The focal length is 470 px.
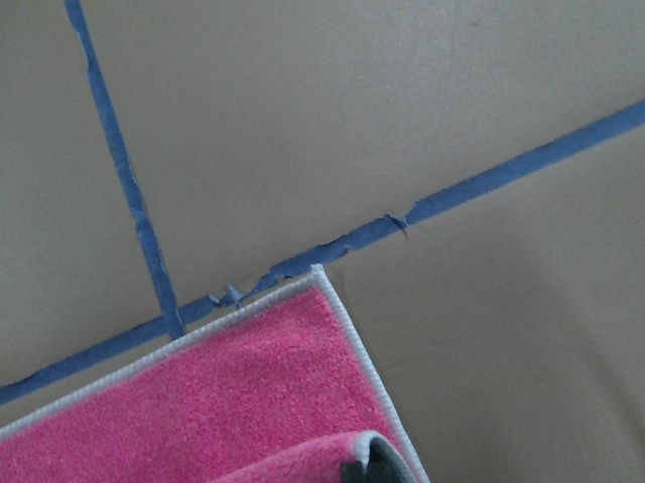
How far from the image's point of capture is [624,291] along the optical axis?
0.206 metres

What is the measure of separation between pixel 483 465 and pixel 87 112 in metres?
0.291

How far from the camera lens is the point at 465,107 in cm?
23.3

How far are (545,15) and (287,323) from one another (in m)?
0.201

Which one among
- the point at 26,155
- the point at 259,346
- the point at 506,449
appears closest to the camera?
the point at 506,449

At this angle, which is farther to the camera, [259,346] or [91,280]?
[91,280]

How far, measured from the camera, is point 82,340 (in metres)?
0.262

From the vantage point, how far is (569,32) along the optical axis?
0.745 ft

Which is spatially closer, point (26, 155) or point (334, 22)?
point (334, 22)

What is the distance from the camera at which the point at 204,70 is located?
27.1 centimetres

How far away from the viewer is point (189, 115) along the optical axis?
0.268 m

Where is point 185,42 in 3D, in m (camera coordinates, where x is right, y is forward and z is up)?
(-0.082, 0.277, 0.117)

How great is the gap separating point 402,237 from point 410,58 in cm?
9.5

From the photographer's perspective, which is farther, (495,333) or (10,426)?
(10,426)

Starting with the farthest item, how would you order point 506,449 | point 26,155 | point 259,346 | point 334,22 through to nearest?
point 26,155
point 334,22
point 259,346
point 506,449

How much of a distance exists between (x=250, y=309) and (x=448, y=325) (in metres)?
0.098

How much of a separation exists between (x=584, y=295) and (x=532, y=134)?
7.9 cm

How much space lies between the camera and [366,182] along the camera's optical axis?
239 mm

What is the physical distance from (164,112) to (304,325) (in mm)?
150

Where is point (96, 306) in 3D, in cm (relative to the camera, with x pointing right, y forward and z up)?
(-12.9, 26.4, -3.8)

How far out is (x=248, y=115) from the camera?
10.24 inches

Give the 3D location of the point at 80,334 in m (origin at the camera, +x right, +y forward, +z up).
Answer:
(-0.138, 0.263, -0.054)

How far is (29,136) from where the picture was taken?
11.52 inches
